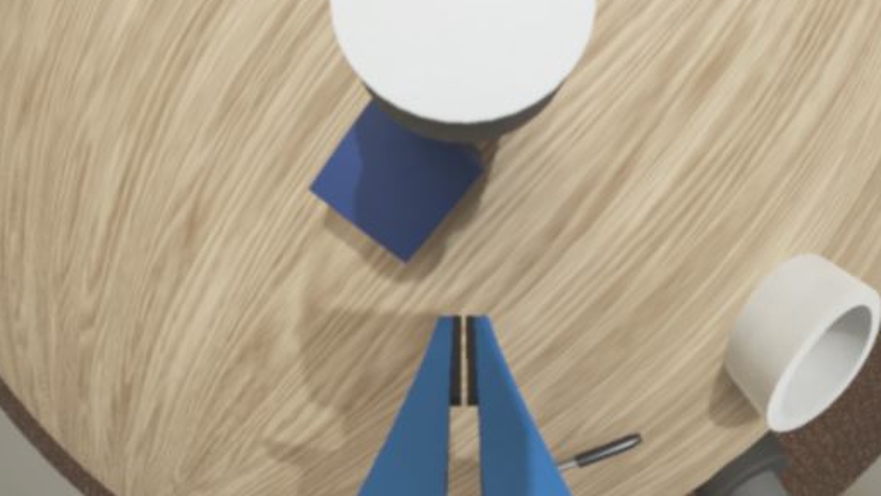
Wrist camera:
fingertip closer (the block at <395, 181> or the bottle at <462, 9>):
The block.
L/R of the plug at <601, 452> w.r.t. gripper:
Right.
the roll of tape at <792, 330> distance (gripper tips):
163 mm.
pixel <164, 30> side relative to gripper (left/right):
Left.
